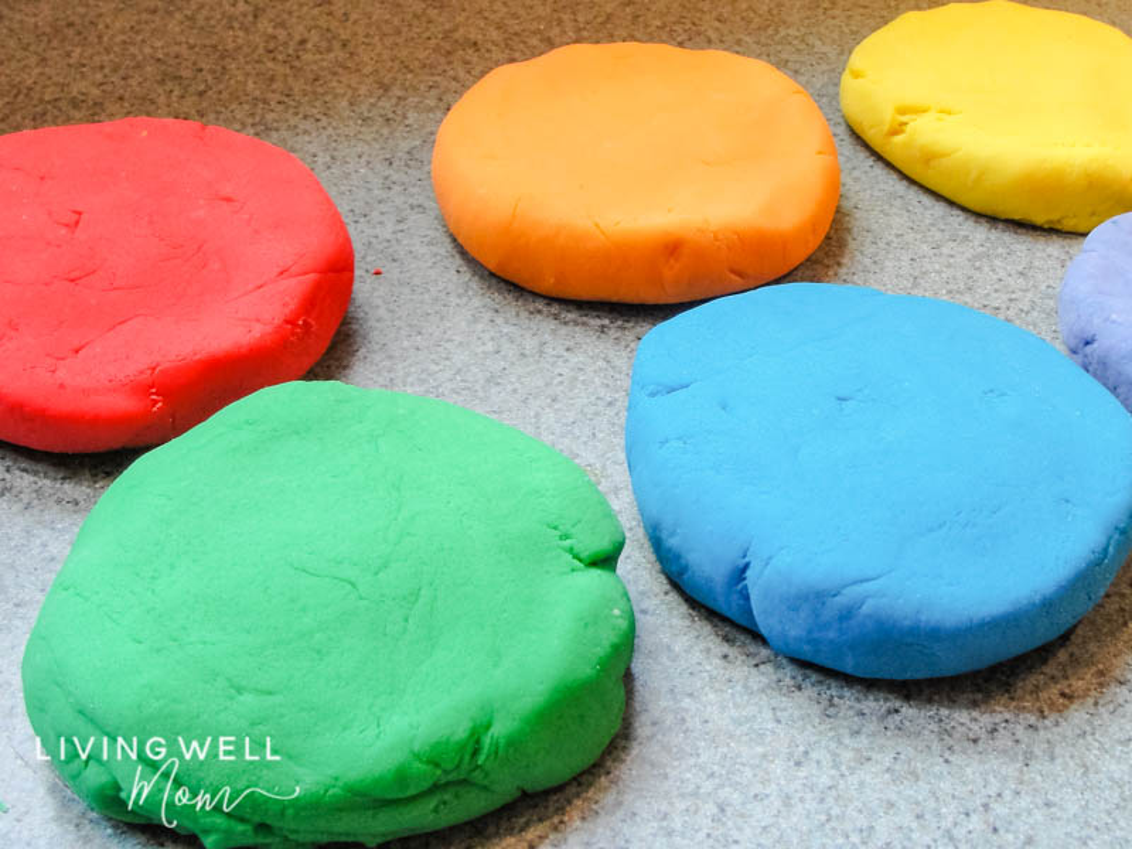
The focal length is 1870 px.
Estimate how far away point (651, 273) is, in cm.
48.8
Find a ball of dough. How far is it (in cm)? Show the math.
Pixel: (637, 171)
Opposite edges: (433, 169), (838, 177)
Size in the image = sqrt((838 - 433)^2 + (177 - 169)^2) = 405 px
True size: about 11.0 cm
Depth = focal length * true size / size in the image = 1870 * 11.0 / 405 = 50.8 cm
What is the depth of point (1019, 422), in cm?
42.9
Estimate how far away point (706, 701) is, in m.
0.412
